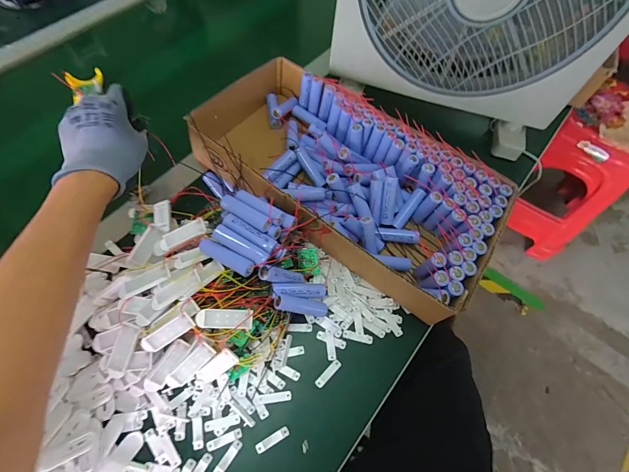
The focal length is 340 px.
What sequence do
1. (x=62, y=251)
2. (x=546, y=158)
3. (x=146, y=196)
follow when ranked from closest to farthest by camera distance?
(x=62, y=251) < (x=146, y=196) < (x=546, y=158)

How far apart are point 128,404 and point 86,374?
57 mm

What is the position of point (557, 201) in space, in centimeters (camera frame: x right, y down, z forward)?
(101.9, -14.6, 142.2)

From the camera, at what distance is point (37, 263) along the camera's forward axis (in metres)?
0.261

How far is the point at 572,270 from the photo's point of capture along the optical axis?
118.7 cm

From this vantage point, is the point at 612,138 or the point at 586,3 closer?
the point at 586,3

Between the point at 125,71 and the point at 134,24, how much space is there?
0.112 meters

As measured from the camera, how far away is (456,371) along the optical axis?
658 mm

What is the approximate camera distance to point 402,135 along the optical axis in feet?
1.585

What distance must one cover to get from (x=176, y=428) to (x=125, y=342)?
10.9cm

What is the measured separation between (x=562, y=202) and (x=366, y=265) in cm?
135.3

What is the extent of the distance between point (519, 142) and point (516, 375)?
862mm

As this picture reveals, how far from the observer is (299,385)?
0.397 metres

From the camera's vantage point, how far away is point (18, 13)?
641 millimetres

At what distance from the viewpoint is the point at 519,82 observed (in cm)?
48.3

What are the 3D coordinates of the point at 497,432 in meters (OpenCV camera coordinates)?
(0.550, 0.590, 1.021)

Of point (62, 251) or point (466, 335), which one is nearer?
point (62, 251)

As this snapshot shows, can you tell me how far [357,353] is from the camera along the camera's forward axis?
41.8cm

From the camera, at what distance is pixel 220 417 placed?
0.376m

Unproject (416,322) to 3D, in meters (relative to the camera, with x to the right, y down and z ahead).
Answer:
(0.130, 0.110, 0.433)

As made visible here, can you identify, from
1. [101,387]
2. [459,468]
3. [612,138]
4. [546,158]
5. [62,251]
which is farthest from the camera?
[546,158]

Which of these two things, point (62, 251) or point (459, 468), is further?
point (459, 468)

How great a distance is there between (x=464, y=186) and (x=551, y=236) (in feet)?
2.998
